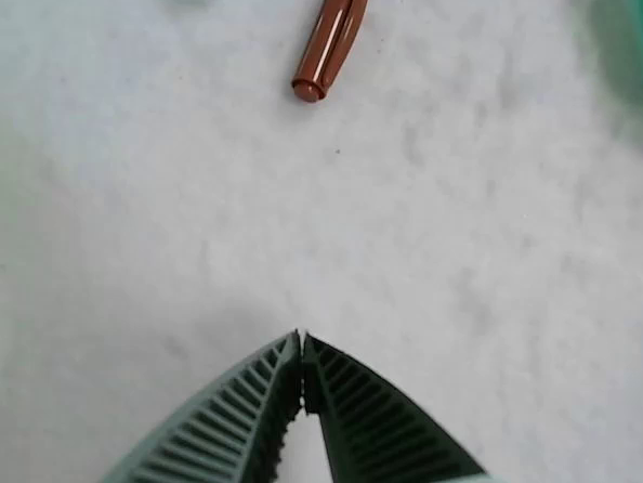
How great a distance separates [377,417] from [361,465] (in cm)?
1.2

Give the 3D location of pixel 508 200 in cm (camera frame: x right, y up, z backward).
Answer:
(5.7, 1.2, -14.8)

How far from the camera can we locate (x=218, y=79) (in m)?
0.16

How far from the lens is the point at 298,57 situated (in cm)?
16.1

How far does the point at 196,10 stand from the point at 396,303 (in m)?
0.12

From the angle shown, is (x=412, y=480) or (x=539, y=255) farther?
(x=539, y=255)

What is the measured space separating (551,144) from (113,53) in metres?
0.14

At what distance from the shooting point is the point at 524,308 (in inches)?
5.56

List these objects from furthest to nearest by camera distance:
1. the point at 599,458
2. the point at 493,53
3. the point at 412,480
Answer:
1. the point at 493,53
2. the point at 599,458
3. the point at 412,480

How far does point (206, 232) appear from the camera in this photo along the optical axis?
150 mm

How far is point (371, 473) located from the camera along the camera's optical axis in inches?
3.19

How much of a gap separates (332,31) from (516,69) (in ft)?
0.20

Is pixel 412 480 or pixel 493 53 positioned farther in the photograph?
pixel 493 53

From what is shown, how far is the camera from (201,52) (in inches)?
6.40

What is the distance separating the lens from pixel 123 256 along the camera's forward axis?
14.9 cm

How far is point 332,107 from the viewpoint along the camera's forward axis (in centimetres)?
15.7

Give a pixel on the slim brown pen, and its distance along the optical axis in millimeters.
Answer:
[329, 43], 154 millimeters

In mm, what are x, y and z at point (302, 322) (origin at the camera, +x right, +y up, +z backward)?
(-6, -24, -143)
